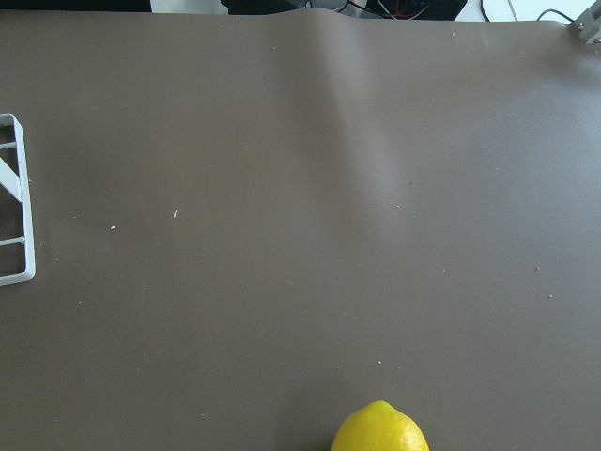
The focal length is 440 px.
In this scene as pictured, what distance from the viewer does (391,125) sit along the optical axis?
417 mm

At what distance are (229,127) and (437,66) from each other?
229mm

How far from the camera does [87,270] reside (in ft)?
1.058

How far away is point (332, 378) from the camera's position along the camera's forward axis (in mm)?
332

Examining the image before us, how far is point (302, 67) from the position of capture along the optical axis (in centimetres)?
42.0

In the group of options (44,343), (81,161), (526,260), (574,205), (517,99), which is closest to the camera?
(44,343)

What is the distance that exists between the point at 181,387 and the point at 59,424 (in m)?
0.080

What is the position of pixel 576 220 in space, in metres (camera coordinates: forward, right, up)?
(0.424, 0.268, 0.008)

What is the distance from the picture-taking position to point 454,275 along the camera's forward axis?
0.379m

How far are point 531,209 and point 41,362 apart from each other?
429 mm

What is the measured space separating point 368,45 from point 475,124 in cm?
13.4

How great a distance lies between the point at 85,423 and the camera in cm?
29.1

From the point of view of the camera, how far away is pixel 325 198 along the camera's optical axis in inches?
14.93

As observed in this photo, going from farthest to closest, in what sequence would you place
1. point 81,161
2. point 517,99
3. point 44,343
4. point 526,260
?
point 517,99 → point 526,260 → point 81,161 → point 44,343

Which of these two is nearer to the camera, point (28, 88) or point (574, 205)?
point (28, 88)

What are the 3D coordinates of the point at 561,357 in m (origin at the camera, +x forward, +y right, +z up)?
(0.374, 0.223, -0.111)

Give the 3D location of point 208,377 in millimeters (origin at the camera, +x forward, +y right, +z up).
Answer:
(315, -66, -108)

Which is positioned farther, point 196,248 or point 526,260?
point 526,260

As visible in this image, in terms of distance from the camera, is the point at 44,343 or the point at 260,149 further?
the point at 260,149

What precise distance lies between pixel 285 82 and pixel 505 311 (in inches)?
11.23

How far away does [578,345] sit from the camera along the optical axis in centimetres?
38.1

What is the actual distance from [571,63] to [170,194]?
46.4 centimetres

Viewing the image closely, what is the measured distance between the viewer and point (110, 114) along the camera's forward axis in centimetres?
36.6
